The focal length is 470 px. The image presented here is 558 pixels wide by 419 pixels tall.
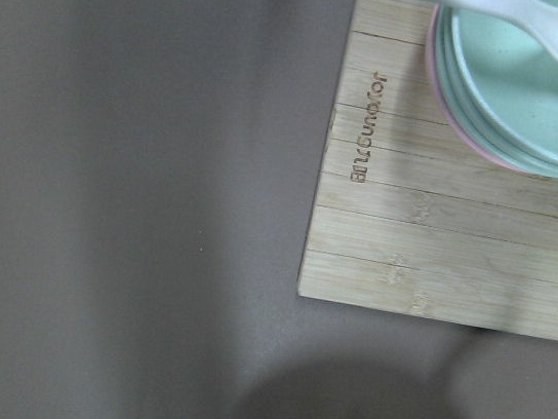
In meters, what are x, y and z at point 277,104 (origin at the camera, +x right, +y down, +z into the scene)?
(-0.001, -0.069, 0.313)

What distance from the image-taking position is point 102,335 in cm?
34.5

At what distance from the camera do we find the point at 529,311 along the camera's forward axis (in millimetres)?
323

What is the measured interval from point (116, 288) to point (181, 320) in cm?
5.1

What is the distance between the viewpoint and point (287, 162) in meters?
0.319

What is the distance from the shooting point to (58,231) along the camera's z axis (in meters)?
0.333

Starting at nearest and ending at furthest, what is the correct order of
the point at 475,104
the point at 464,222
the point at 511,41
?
the point at 475,104 < the point at 511,41 < the point at 464,222

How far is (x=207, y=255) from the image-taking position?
333 mm

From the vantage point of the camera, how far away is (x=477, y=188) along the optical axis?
0.309 metres

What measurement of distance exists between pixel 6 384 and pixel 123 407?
0.087 metres

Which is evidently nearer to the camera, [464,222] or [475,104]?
[475,104]

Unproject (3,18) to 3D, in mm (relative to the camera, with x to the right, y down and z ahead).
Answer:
(-176, -122, 309)

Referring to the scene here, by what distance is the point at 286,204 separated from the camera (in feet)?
1.065

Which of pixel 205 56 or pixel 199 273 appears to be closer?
pixel 205 56

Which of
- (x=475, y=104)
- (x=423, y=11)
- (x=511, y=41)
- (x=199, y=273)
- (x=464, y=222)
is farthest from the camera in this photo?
(x=199, y=273)

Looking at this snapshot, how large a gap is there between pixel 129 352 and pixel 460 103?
0.277 m

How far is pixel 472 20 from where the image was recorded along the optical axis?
22.9 centimetres

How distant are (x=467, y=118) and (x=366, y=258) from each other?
126mm

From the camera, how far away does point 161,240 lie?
0.332m

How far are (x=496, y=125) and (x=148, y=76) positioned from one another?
0.712ft

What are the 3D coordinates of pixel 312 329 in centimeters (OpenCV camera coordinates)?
(2.4, 8.6, 34.0)

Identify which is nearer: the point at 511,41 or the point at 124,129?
the point at 511,41

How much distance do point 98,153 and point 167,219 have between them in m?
0.063
